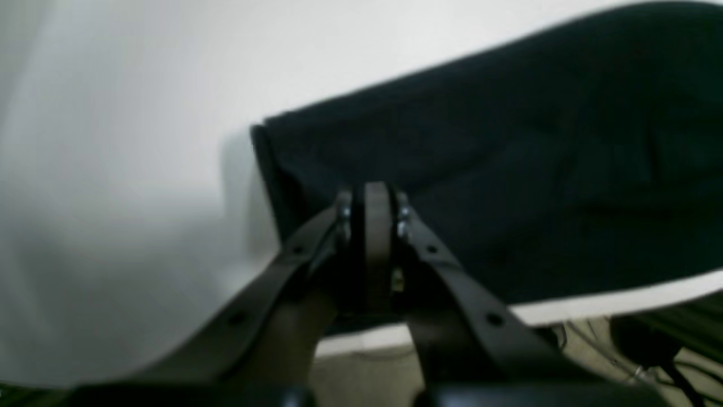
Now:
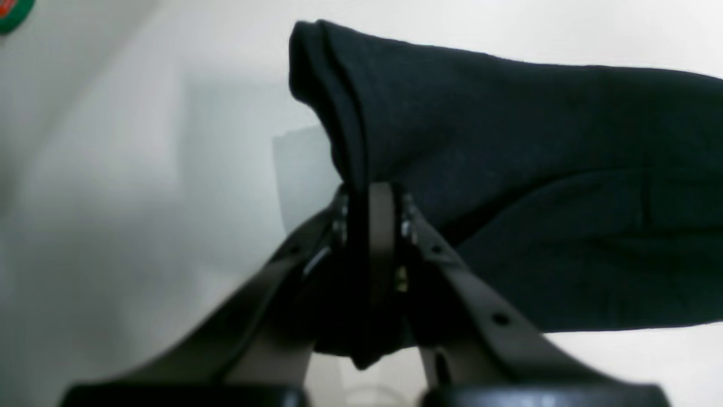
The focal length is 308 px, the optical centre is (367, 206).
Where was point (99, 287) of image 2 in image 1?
[102, 203]
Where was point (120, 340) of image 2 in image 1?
[134, 247]
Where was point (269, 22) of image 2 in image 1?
out of view
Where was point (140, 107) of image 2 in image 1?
[92, 19]
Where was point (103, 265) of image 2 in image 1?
[100, 182]
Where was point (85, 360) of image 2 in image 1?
[108, 271]
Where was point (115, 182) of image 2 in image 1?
[89, 101]
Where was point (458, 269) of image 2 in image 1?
on the gripper
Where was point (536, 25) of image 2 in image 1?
out of view
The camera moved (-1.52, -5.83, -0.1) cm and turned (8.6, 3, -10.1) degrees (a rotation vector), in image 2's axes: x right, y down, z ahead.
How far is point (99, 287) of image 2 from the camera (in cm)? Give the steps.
In image 1: (102, 203)
Lens distortion: small
Without the rotation = (102, 203) rotated by (-8.6, -3, 10.1) degrees = (74, 200)
Disparity in y = 200 - 287 = -87 px
Pixels from centre = 200 - 206 = -6 px
Depth = (focal length * move down - pixels from centre * move ahead) / disparity = (308 * (-5.83) - (-6) * (-0.1)) / (-87) = (-1795.64 - 0.6) / (-87) = -1796.24 / (-87) = 20.6 cm
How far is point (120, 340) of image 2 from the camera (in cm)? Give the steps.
In image 1: (134, 247)
Lens distortion: small
Without the rotation = (134, 247) rotated by (-8.6, -3, 10.1) degrees = (94, 252)
Disparity in y = 252 - 340 = -88 px
Pixels from centre = 252 - 206 = 46 px
Depth = (focal length * move down - pixels from centre * move ahead) / disparity = (308 * (-5.83) - 46 * (-0.1)) / (-88) = (-1795.64 - (-4.6)) / (-88) = -1791.04 / (-88) = 20.4 cm
